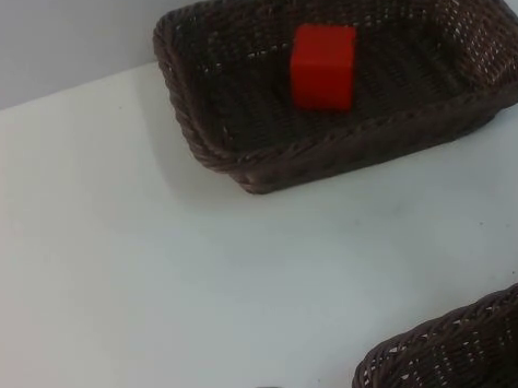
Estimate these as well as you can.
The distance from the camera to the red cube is 21.2 inches.
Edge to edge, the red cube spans 2.0 inches.
